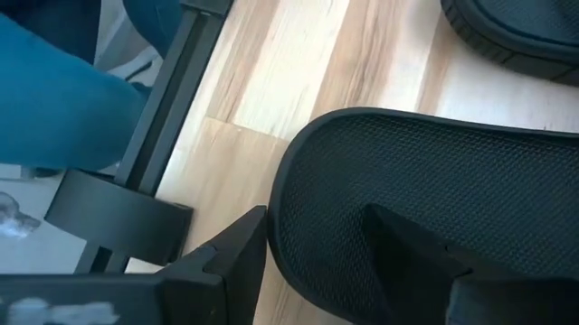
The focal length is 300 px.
[request] How far are you from the black slide at (477, 180)? Measure from the fingertips.
[reply] 0.059 m
